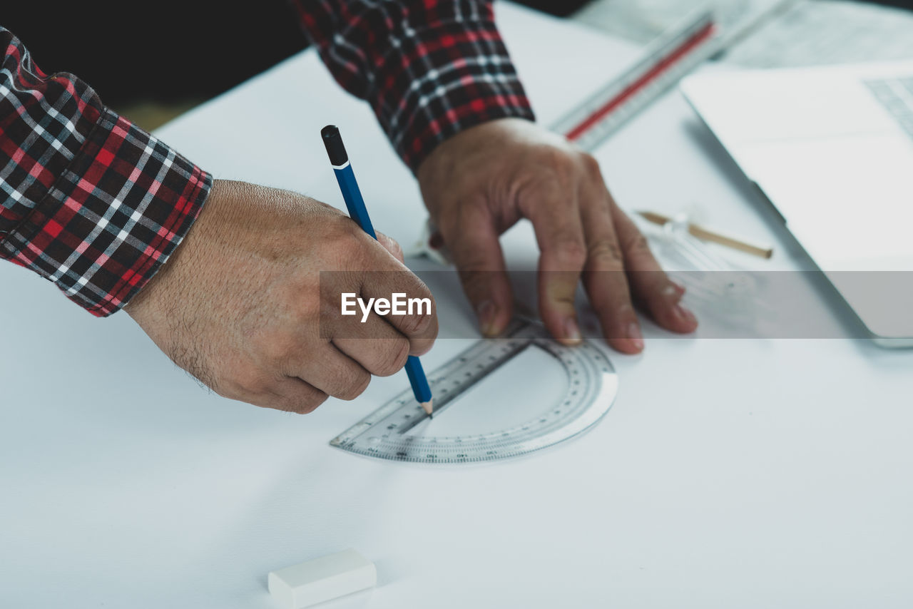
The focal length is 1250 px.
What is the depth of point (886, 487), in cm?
52.2
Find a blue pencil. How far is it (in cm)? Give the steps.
Position in the image: (367, 227)
Edges: (329, 125), (430, 413)
Apparent size = sqrt((430 - 329)**2 + (413 - 125)**2) = 305 px
Physical size ~ 12.7 cm
Depth = focal length * physical size / apparent size = 1250 * 12.7 / 305 = 52.0 cm
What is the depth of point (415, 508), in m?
0.52
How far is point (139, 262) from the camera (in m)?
0.52
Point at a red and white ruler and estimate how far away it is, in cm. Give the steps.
Position in the image: (643, 80)
Edges: (568, 139), (714, 23)
Apparent size = sqrt((714 - 568)**2 + (139 - 23)**2) = 186 px
Physical size ~ 12.0 cm
Depth = focal length * physical size / apparent size = 1250 * 12.0 / 186 = 80.6 cm
